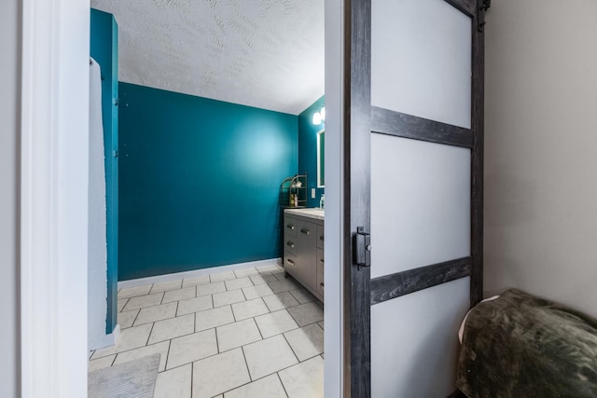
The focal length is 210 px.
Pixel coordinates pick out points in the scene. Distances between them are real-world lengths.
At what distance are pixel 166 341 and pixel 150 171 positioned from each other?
6.53ft

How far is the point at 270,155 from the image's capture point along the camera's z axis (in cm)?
330

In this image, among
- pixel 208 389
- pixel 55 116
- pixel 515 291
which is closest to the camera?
pixel 55 116

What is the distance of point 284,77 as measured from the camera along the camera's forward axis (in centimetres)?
240

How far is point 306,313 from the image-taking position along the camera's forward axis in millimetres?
1991

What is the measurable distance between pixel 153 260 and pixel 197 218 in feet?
2.37

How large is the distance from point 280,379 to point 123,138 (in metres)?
3.02

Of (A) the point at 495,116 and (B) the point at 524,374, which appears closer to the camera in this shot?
(B) the point at 524,374

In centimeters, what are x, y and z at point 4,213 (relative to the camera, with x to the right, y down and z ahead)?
(-54, 3, 38)

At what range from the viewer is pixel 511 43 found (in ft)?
3.42

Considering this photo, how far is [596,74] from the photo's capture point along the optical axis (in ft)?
2.69

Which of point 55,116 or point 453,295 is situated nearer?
point 55,116

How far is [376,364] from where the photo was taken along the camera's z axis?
81 centimetres

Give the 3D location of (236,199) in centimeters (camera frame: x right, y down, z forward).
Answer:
(-94, 0, 312)

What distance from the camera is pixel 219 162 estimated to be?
299 cm

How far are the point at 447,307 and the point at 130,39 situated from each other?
3.08 m

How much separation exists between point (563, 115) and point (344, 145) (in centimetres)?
101

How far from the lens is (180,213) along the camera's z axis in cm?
281

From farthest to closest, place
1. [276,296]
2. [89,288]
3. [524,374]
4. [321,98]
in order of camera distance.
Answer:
[321,98]
[276,296]
[89,288]
[524,374]

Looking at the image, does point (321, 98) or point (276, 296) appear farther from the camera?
point (321, 98)

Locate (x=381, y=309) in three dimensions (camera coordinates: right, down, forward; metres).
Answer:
(0.33, 0.44, 0.82)

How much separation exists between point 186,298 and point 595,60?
10.7ft

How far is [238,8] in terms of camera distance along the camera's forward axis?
152cm
